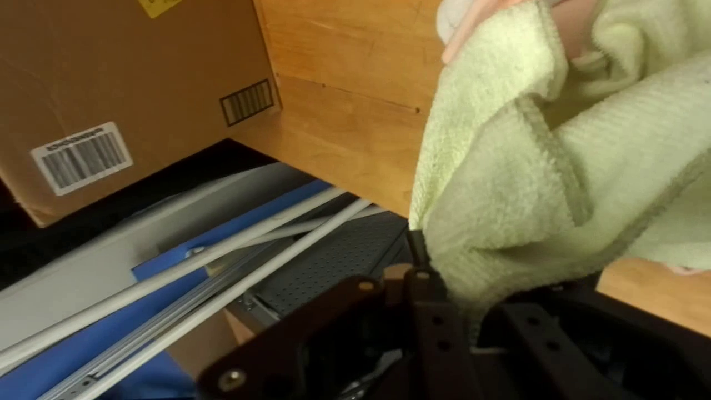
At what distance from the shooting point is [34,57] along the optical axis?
36.4 cm

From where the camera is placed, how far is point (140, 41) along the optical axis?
427mm

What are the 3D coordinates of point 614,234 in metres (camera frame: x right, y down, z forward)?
(0.073, 0.009, 0.115)

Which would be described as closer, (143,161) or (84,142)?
(84,142)

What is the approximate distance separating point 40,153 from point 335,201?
88.1cm

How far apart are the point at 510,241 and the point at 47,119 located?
44.0cm

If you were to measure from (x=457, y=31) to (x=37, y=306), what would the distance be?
4.269ft

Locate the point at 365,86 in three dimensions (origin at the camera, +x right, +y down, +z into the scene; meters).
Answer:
(0.009, -0.128, 0.447)

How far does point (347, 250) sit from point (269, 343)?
1135mm

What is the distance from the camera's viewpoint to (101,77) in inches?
16.15

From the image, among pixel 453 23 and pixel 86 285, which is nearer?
pixel 453 23

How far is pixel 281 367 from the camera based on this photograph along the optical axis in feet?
0.290

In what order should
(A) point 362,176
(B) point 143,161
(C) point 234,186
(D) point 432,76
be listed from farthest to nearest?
(C) point 234,186, (A) point 362,176, (B) point 143,161, (D) point 432,76

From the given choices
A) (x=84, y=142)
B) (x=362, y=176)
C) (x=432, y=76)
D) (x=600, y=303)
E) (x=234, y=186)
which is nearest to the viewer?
(x=600, y=303)

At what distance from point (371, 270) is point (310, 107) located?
2.238 ft

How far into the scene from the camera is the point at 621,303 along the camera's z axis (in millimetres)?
113

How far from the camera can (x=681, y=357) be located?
0.093 m

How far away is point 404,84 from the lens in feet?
1.341

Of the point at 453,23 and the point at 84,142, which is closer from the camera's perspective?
the point at 453,23

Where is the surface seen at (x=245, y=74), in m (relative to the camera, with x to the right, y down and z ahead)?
(-0.146, -0.168, 0.533)

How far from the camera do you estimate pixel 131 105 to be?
1.446 ft

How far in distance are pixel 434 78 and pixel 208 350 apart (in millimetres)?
1301

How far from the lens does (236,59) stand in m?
0.517
